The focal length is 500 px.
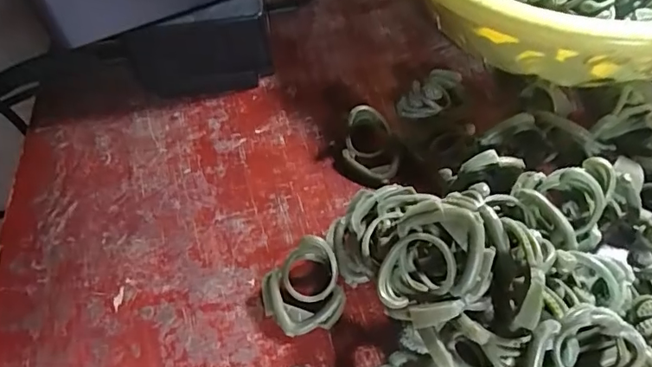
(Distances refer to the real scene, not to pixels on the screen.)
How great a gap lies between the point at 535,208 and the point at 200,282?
145 millimetres

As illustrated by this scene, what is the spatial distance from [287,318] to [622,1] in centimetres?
21.7

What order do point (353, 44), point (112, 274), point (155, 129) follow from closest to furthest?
point (112, 274), point (155, 129), point (353, 44)

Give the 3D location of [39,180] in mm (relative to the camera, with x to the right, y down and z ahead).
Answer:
(-150, -2, 261)

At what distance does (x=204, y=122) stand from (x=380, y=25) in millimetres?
132

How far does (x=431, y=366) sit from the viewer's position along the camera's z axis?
0.613 ft

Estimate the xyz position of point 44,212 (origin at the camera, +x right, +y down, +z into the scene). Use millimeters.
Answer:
(-141, 15, 251)

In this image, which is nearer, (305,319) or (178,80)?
(305,319)

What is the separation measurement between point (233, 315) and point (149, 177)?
9.2cm

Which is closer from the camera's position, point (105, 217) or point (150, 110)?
point (105, 217)

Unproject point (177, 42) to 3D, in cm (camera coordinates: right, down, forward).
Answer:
(-7.8, -7.4, 26.2)

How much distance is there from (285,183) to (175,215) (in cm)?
5.7

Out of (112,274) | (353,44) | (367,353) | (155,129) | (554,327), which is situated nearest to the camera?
(554,327)

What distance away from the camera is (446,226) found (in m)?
0.172

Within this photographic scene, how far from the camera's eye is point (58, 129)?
0.928 feet

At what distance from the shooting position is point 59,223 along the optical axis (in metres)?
0.247

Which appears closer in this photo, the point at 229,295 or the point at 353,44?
the point at 229,295

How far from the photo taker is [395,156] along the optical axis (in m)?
0.253

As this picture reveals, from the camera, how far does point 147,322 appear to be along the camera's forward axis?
0.709 ft

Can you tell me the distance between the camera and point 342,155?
0.258 meters

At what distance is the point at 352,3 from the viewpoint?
341 millimetres

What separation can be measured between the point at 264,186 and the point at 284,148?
0.026 meters

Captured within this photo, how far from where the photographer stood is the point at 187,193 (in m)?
0.254
